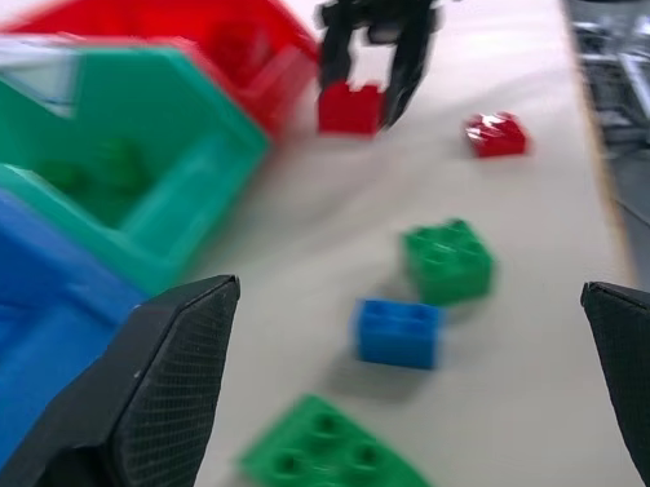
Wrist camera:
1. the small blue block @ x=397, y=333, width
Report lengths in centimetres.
3.0
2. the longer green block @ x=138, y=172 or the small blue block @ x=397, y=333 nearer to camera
small blue block
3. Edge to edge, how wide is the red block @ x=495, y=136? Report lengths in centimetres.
3.4
